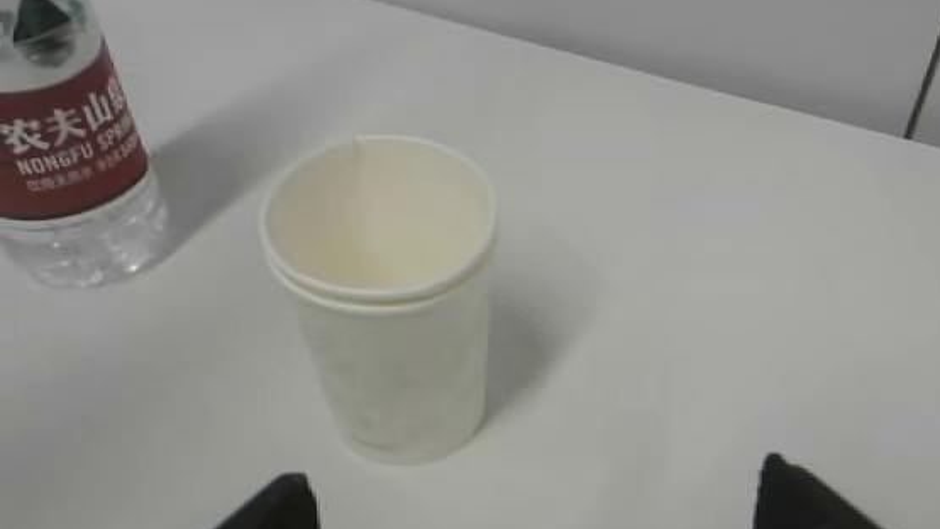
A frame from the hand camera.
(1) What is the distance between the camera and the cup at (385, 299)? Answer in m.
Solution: roughly 0.21 m
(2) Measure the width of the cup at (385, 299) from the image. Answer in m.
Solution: roughly 0.06 m
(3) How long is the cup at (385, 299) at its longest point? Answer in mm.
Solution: roughly 102 mm
